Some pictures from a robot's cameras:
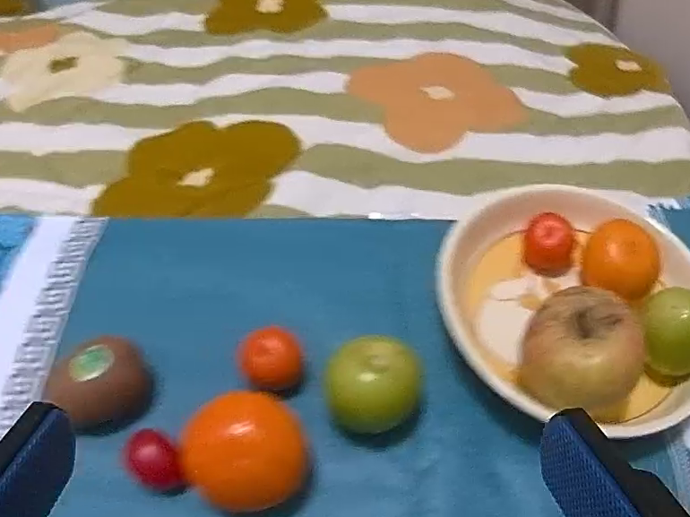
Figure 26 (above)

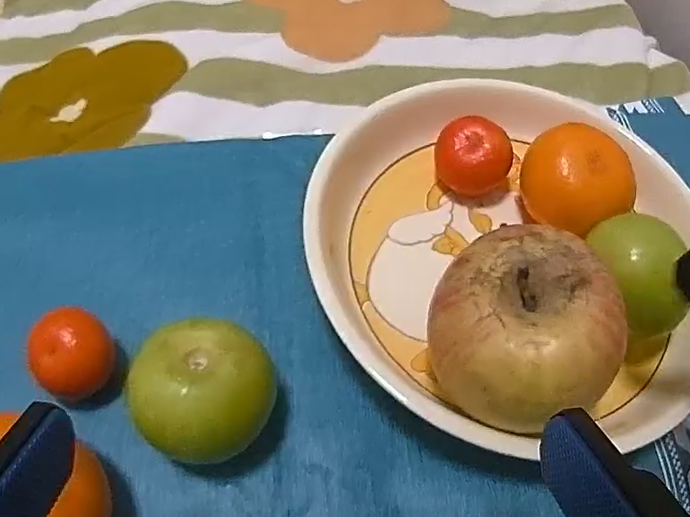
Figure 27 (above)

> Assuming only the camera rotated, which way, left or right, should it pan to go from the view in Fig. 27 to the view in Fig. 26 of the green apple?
left
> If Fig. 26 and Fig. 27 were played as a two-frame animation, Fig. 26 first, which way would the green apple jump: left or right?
left
